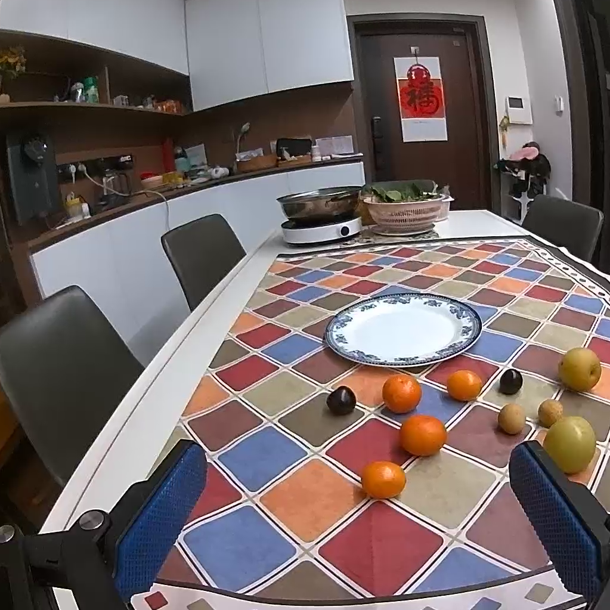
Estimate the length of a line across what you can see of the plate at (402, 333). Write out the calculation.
Actual size ≈ 21.6 cm
Edge pixels: (326, 329), (480, 329)
Apparent size = 480 - 326 = 154 px
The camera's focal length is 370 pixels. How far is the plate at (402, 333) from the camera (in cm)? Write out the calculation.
Distance from the camera = focal length · actual size / apparent size = 370 · 21.6 / 154 = 51.9 cm
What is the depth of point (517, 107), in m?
2.02
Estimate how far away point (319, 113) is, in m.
2.08
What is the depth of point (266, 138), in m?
2.13
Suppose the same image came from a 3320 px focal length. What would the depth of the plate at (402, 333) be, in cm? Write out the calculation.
Distance from the camera = focal length · actual size / apparent size = 3320 · 21.6 / 154 = 465.7 cm
